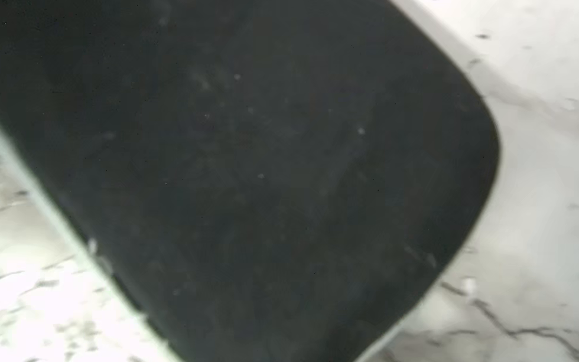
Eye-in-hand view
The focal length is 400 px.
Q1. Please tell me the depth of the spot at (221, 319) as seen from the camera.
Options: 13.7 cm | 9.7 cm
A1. 9.7 cm

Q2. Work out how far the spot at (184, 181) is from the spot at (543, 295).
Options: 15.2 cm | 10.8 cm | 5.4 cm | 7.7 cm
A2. 10.8 cm

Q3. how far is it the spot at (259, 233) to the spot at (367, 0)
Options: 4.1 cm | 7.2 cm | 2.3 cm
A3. 7.2 cm

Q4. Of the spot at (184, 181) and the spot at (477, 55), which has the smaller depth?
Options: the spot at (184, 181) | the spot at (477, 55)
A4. the spot at (184, 181)

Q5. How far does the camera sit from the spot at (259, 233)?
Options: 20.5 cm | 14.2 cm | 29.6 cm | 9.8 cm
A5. 9.8 cm

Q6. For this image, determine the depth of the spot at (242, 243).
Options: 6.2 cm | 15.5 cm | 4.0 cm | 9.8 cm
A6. 9.8 cm

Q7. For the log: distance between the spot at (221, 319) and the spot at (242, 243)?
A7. 1.7 cm

